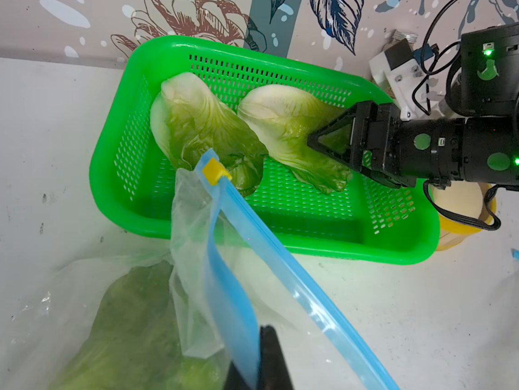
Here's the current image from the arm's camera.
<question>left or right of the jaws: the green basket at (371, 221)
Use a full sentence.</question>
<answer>For alignment with the green basket at (371, 221), the direction of travel is right.</answer>
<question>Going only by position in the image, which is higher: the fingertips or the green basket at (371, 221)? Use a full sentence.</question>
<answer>The green basket at (371, 221) is higher in the image.</answer>
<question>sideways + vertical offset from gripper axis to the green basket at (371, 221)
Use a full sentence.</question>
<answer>The alignment correction needed for the green basket at (371, 221) in the tool frame is 165 mm right and 168 mm down.</answer>
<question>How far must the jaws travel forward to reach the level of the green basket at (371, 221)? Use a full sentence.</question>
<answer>Ignoring sideways offset, the green basket at (371, 221) is ahead of the fingertips along the approach axis by 286 mm.</answer>
